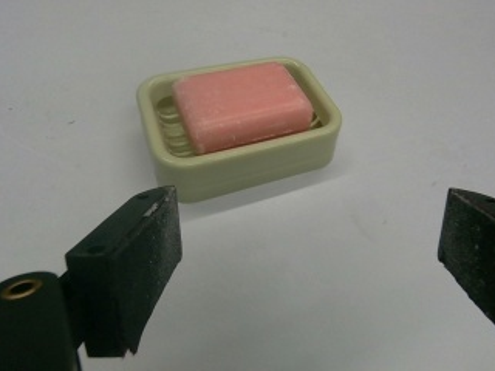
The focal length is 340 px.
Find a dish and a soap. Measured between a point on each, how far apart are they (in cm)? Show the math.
Dish: pixel (251, 166), depth ≈ 20.3 cm
Soap: pixel (243, 105), depth ≈ 19.7 cm
Gap across the image ≈ 3.5 cm
Depth gap = 20.3 − 19.7 = 0.6 cm
Total distance = √(gap across the image² + depth gap²) = √(3.5² + 0.6²) = 3.6 cm
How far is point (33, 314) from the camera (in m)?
0.056
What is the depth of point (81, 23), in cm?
30.0
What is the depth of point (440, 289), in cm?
19.4
